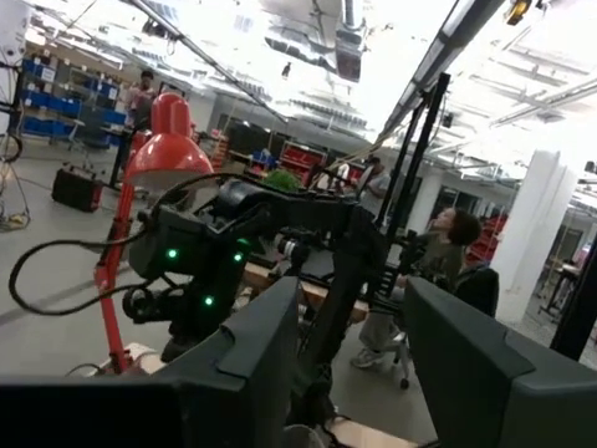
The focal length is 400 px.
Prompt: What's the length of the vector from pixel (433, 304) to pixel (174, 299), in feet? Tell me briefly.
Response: approx 1.4 feet

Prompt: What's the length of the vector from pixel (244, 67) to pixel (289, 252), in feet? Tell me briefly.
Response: approx 13.7 feet

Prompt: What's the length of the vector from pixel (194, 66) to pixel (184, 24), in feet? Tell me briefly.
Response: approx 1.7 feet

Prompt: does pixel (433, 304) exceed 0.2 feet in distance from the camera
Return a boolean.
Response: True

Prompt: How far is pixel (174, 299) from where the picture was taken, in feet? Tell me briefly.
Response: 1.5 feet.

